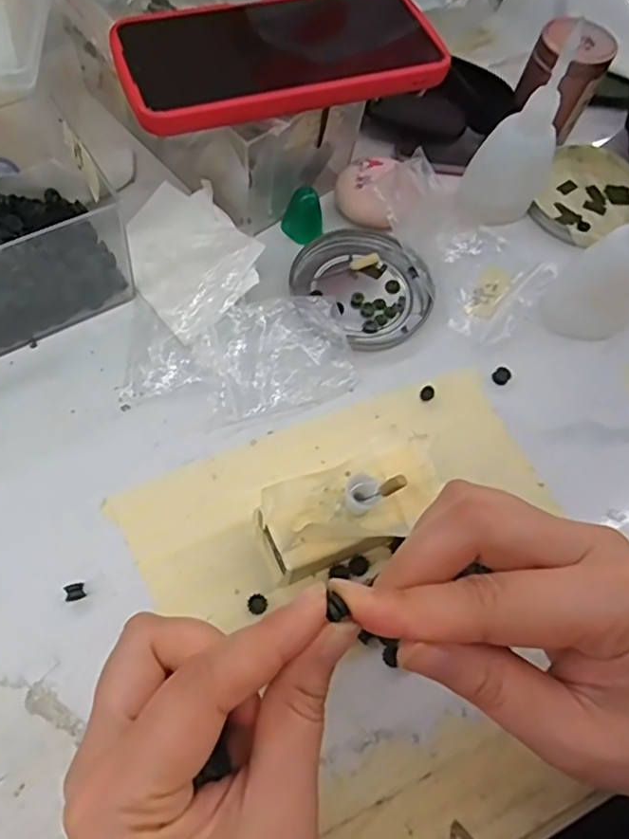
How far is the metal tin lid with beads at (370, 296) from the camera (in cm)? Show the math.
Endpoints: (313, 240), (417, 330)
Real size: about 7.9 cm
Size in the image = sqrt((417 - 313)^2 + (330 - 240)^2) = 138 px
Focal length: about 610 px
Depth = focal length * real size / size in the image = 610 * 7.9 / 138 = 34.9 cm
